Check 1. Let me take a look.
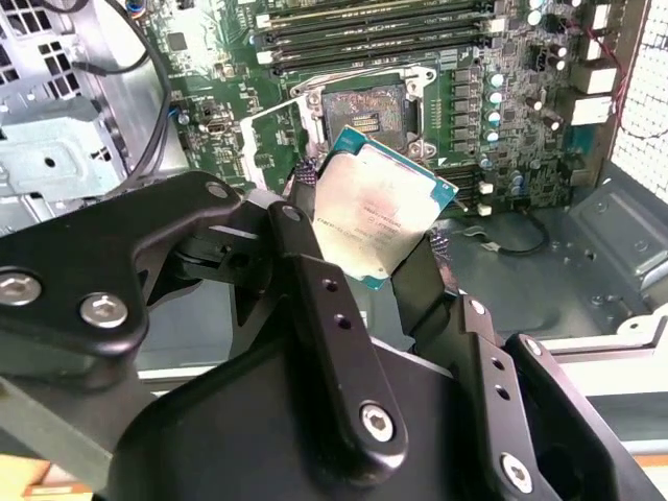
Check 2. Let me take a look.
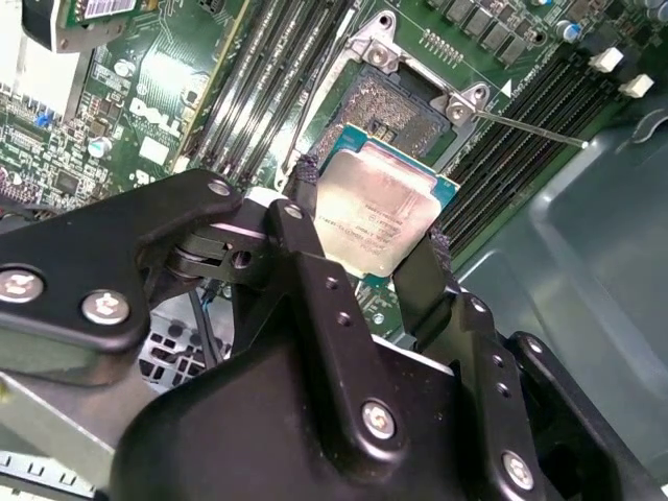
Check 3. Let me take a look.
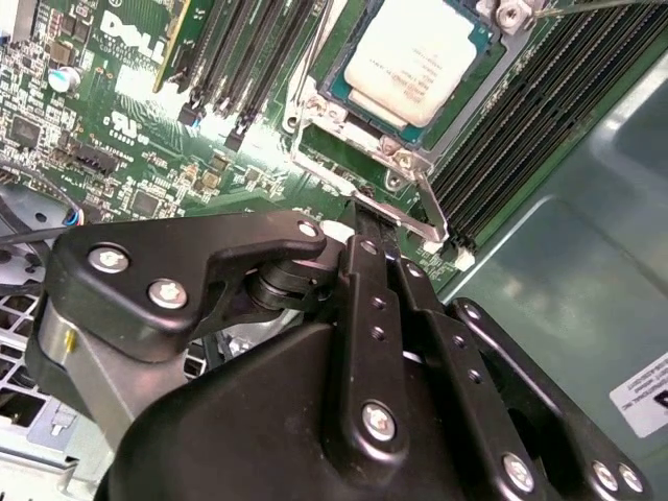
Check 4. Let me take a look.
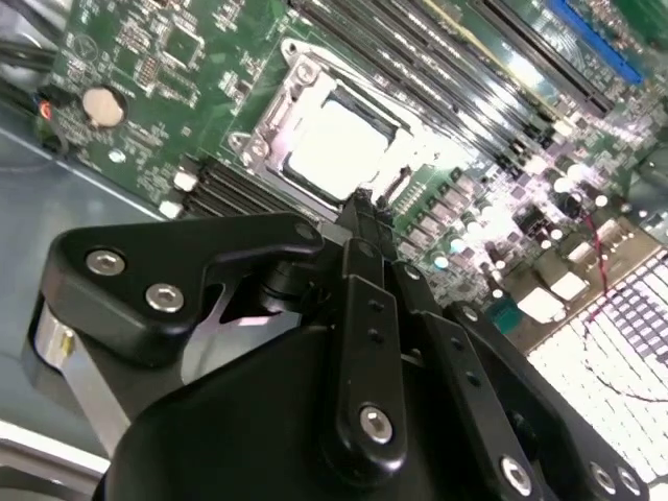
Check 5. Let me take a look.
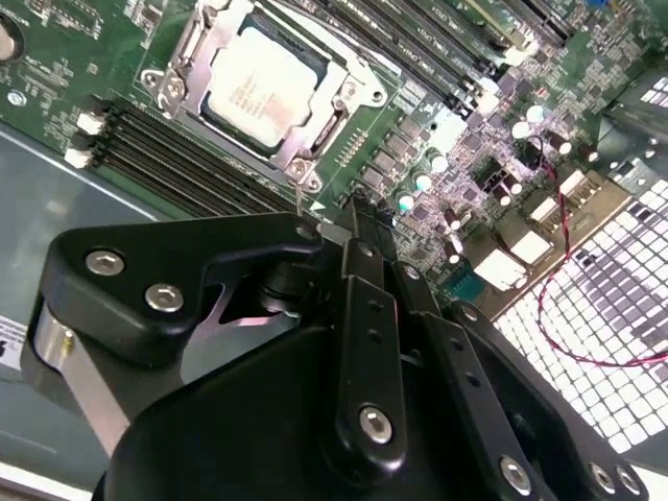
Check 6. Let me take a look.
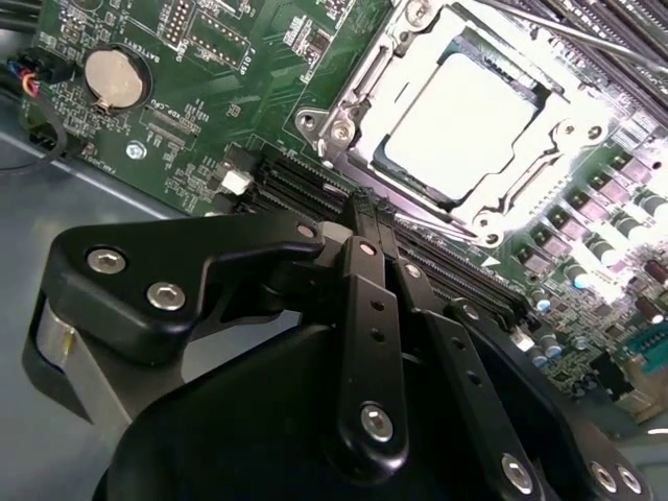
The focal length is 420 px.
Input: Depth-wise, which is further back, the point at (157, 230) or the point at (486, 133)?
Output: The point at (486, 133)
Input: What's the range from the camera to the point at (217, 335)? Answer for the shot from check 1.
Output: Roughly 27.8 cm
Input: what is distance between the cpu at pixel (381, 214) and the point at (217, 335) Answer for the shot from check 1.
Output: Roughly 17.7 cm
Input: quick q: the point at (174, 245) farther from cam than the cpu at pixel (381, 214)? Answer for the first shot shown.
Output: No
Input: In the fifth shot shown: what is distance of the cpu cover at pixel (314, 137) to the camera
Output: Roughly 20.4 cm
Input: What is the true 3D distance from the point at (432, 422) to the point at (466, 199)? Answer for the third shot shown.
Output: Roughly 14.7 cm
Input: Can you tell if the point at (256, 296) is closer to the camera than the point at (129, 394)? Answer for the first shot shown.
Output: No
